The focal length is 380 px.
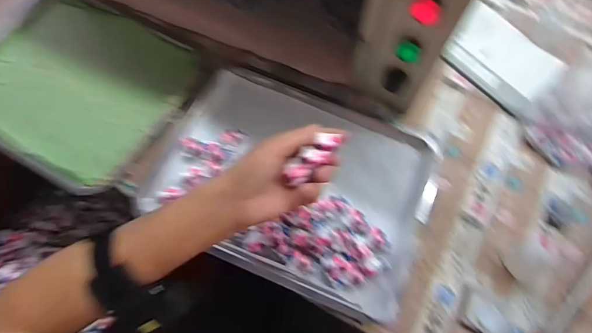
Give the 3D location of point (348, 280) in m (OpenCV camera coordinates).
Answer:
(0.065, 0.135, 0.464)

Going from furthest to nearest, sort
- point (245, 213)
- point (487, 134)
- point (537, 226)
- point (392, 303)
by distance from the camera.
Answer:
point (487, 134) > point (537, 226) > point (392, 303) > point (245, 213)

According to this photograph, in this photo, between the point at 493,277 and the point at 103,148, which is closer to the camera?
the point at 493,277

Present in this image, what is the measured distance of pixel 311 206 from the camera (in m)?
0.483

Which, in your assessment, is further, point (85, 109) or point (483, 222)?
point (85, 109)

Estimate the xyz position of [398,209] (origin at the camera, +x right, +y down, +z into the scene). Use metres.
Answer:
(0.136, 0.057, 0.498)

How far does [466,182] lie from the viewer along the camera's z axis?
520 mm

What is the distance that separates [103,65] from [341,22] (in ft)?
1.212

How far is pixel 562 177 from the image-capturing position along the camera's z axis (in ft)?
1.692

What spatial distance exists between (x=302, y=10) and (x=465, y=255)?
45.0cm

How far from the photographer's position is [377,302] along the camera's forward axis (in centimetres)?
45.2

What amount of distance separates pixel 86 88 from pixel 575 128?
2.327 feet

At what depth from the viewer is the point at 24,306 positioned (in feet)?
1.083

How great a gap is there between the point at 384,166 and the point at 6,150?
493 mm

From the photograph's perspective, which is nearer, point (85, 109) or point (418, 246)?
point (418, 246)

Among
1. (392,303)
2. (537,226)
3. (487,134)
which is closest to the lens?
(392,303)

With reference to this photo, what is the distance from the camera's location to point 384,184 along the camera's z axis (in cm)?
51.5

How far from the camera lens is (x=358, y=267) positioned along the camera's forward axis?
46.6 centimetres

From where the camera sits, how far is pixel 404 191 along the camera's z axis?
50.5 cm

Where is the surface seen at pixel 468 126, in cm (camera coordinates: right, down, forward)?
(26.0, -6.1, 55.0)

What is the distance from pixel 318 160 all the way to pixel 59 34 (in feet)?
1.568

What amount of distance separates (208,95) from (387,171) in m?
0.272

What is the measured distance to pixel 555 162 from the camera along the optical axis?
0.519m
